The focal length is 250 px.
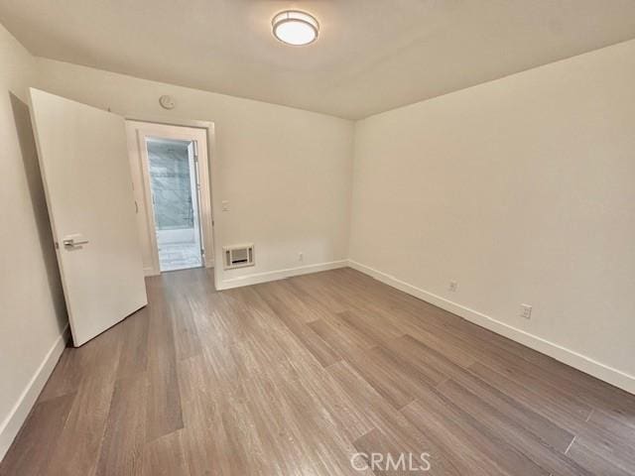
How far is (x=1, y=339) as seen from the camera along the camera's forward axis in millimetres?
1333

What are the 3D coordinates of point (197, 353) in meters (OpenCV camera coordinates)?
(-0.98, 0.94, 2.05)

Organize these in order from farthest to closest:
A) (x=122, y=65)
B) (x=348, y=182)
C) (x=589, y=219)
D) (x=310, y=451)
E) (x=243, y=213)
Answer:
(x=348, y=182), (x=243, y=213), (x=122, y=65), (x=589, y=219), (x=310, y=451)

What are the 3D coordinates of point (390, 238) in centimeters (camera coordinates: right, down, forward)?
(102, 1, 352)

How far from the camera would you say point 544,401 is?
165cm

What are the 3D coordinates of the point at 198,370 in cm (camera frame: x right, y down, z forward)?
(-88, 98, 186)

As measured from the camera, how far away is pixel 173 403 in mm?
1569

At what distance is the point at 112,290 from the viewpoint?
237 centimetres

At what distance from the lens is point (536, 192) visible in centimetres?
209

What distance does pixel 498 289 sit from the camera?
94.3 inches

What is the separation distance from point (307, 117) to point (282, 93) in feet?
2.36

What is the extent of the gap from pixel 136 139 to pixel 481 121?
4121 mm

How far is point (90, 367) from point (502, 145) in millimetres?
3819

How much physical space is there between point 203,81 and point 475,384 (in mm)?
3561

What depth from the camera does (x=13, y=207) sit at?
1.56 metres

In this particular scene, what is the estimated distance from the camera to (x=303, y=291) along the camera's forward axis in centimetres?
331

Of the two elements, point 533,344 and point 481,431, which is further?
point 533,344

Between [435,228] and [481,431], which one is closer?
[481,431]

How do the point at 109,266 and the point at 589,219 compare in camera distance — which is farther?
the point at 109,266

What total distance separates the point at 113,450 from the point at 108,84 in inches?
116

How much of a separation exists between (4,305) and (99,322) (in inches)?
38.0

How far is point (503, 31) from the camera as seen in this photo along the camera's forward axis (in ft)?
5.25

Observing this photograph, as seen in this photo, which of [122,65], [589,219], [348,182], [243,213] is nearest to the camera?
[589,219]
